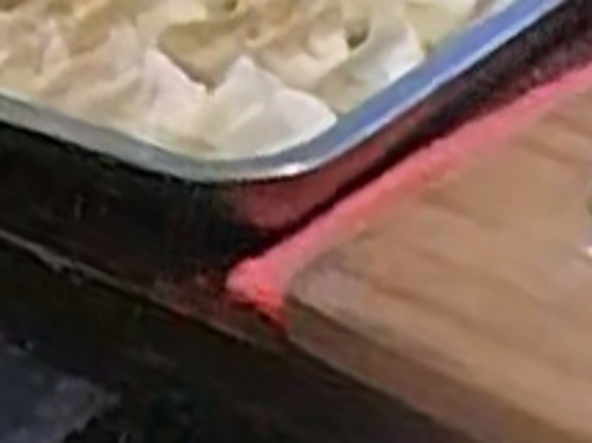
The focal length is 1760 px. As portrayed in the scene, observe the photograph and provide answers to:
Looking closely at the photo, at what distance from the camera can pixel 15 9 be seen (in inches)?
26.06

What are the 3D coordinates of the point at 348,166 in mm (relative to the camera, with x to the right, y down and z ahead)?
(16, -17, 532)

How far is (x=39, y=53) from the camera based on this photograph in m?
0.632

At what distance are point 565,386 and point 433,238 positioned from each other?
0.075m

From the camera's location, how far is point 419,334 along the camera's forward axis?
46.5 cm

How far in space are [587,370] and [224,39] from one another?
24.3 cm

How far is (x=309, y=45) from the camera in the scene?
629 mm

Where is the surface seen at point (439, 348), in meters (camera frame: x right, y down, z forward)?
(0.037, 0.033, 0.459)

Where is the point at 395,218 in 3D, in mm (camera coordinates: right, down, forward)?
(29, -1, 511)

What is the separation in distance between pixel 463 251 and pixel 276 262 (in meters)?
0.056

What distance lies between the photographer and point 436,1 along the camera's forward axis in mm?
656

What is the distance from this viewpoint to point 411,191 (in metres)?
0.529

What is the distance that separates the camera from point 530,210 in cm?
50.8

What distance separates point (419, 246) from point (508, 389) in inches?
2.57

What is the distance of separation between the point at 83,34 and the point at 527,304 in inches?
9.56

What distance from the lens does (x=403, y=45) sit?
24.34 inches

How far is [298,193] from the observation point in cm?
54.3
